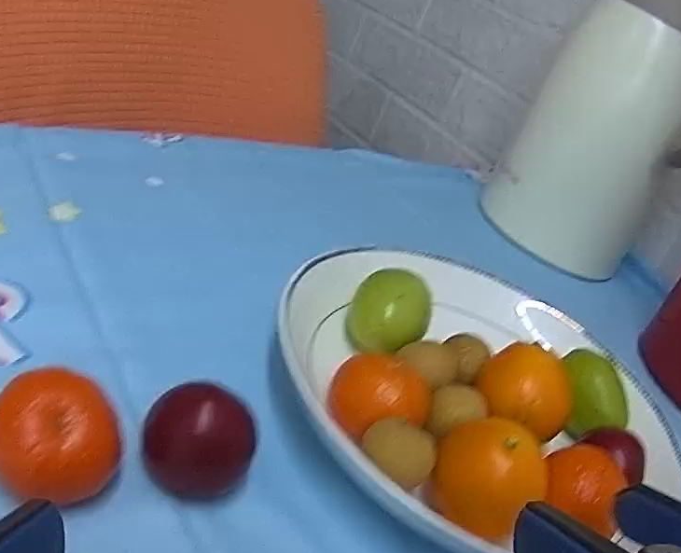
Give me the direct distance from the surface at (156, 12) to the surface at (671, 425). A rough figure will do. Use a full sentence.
The distance from the surface at (156, 12) to the surface at (671, 425) is 482 millimetres.
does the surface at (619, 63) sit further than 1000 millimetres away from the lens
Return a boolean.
false
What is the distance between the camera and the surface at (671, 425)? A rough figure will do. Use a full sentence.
Seen from the camera, the surface at (671, 425) lies at a depth of 387 millimetres.
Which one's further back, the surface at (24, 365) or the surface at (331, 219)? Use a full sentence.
As for the surface at (24, 365) and the surface at (331, 219), the farther away is the surface at (331, 219).
